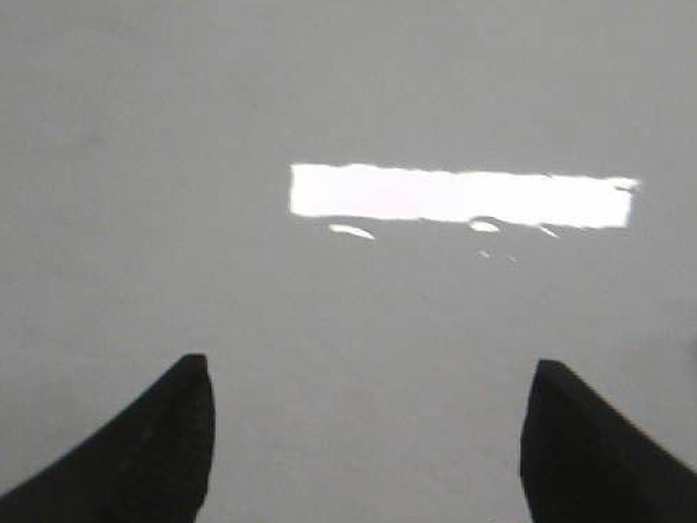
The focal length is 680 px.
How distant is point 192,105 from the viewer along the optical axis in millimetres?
252

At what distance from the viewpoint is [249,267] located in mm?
238

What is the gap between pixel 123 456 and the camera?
83 millimetres

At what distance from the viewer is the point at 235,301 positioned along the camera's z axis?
0.767ft

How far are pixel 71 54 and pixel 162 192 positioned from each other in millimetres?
63

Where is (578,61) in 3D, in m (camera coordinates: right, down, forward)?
(0.100, -0.087, 0.291)

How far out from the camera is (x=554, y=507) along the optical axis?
10.1cm

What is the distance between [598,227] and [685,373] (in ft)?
0.203

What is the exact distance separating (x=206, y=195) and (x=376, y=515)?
0.120 m

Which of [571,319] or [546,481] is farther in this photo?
[571,319]

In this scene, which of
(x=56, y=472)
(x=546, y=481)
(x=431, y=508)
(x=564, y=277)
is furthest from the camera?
(x=564, y=277)

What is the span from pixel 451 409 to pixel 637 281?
9.2 centimetres

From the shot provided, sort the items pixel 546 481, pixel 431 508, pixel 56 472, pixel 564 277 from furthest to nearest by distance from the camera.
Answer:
pixel 564 277, pixel 431 508, pixel 546 481, pixel 56 472

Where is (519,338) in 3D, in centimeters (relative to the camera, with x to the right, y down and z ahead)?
(6.2, 2.8, 24.8)

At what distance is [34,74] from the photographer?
9.64 inches

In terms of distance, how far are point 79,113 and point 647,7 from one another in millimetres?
252

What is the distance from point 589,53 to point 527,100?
4.2 centimetres

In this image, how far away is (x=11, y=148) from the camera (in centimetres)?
23.5

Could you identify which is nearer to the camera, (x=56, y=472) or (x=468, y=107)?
(x=56, y=472)

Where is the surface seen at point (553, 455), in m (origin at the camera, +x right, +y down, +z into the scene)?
(0.030, 0.028, 0.101)

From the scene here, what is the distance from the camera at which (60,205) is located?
23.2 centimetres

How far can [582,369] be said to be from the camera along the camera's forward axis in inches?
9.81
